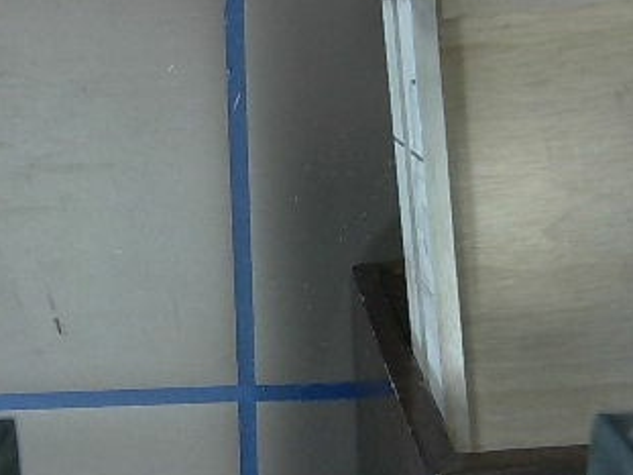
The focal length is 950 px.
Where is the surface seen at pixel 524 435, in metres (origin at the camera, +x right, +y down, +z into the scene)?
(0.084, 0.080, 0.401)

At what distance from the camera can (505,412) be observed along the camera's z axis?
39.8 centimetres

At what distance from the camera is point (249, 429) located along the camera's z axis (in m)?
0.54

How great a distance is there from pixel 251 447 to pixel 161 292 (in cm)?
10.4

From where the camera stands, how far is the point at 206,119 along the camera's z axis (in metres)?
0.49

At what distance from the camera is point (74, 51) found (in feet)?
1.55

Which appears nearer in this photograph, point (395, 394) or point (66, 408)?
point (395, 394)

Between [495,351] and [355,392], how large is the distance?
0.514ft

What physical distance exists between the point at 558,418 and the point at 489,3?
0.555 feet

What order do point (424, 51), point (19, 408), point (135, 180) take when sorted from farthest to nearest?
point (19, 408) → point (135, 180) → point (424, 51)

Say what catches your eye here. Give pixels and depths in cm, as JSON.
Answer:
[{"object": "drawer", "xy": [629, 198], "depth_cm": 38.3}]

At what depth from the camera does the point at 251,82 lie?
482 millimetres

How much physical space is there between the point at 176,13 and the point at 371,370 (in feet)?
0.65

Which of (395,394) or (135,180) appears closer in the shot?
(395,394)

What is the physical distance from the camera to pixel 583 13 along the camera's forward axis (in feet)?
1.21

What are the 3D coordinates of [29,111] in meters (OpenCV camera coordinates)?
(-0.148, -0.065, 0.478)

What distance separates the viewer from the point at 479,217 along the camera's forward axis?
0.38m

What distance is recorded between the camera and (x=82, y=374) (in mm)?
521
